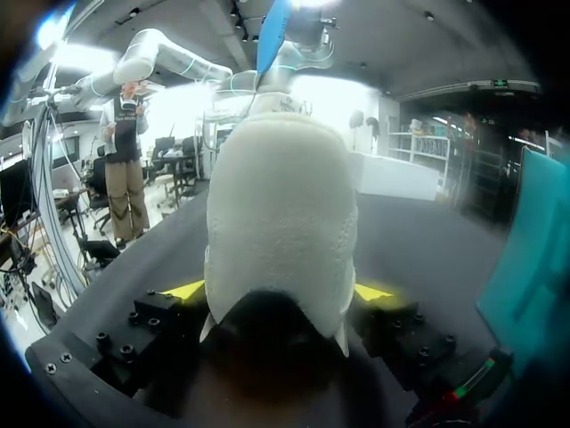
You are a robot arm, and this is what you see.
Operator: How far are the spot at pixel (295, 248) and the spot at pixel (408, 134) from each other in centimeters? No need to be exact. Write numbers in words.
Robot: Four hundred seventy-six centimetres
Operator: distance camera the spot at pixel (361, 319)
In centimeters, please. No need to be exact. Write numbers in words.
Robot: Seven centimetres
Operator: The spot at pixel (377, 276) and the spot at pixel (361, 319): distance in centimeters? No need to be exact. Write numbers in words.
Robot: Ten centimetres
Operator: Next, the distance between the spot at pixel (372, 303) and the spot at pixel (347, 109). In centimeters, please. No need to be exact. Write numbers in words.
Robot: Five hundred fifteen centimetres
